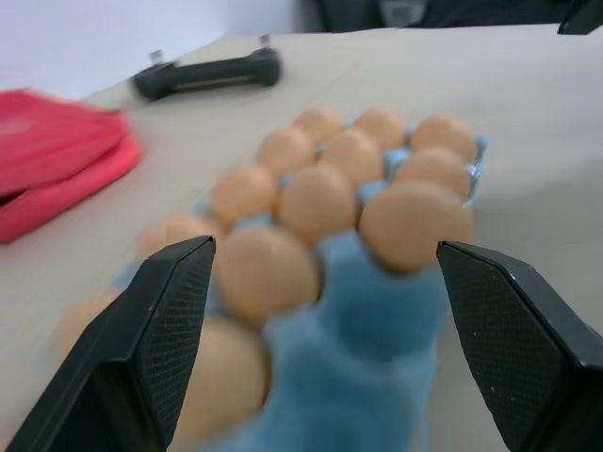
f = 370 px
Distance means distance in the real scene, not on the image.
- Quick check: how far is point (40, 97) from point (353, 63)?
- approx. 16.5in
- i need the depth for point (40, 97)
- approx. 17.5in
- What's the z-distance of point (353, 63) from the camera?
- approx. 21.8in
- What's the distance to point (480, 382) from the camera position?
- approx. 3.2in
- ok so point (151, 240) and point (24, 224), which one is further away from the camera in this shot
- point (24, 224)
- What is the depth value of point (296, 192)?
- approx. 6.9in
